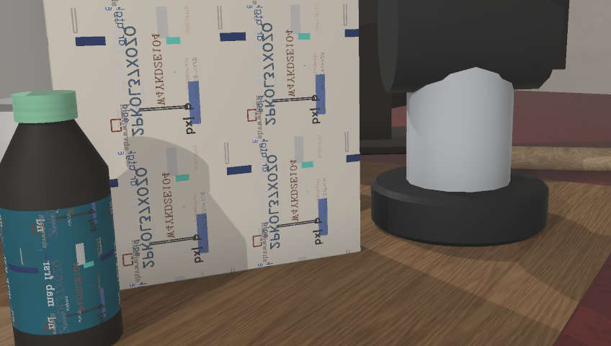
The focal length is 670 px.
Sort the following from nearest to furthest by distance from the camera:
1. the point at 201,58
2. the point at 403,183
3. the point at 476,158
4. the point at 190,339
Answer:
the point at 190,339
the point at 201,58
the point at 476,158
the point at 403,183

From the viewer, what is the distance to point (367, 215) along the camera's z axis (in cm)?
57.5

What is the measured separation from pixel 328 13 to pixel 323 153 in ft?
0.307

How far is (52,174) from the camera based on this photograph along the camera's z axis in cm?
31.6

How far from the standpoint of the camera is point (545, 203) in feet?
1.672

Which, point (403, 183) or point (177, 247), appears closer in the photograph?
point (177, 247)

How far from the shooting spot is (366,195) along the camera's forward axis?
0.640m

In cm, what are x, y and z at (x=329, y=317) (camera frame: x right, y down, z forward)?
(1.4, 8.2, 37.6)

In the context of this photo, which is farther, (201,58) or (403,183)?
(403,183)

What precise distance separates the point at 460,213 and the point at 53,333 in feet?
0.931

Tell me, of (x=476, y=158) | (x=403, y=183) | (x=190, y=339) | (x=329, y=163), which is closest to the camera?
(x=190, y=339)

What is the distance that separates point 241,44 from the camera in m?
0.420

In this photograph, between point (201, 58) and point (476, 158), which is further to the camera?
point (476, 158)

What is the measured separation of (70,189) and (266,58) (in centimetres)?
16.2

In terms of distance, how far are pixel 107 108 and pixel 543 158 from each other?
1.609 ft

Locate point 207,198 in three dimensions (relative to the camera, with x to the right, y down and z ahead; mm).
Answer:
(-64, 17, 431)

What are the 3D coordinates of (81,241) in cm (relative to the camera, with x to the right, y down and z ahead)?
(-11.0, 3.4, 32.6)

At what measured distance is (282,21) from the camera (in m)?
0.427

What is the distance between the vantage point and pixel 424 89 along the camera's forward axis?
504mm

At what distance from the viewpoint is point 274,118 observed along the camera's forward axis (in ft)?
1.437

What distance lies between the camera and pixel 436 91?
49.7 cm

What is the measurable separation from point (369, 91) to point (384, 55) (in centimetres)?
34.1

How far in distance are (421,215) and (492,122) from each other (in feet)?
0.288
